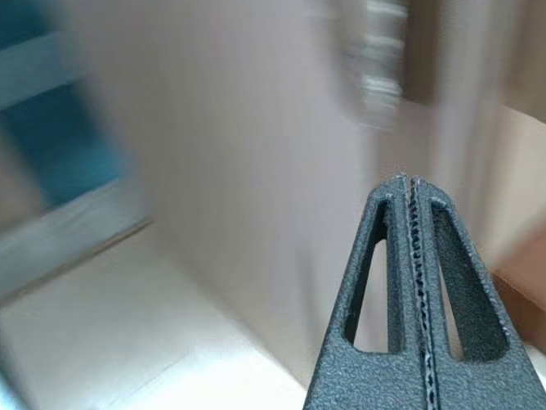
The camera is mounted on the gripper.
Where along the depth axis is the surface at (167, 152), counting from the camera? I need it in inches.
38.7in

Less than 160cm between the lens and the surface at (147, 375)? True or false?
true

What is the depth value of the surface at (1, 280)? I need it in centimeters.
147.8cm

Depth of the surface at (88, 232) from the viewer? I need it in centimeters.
153.6cm

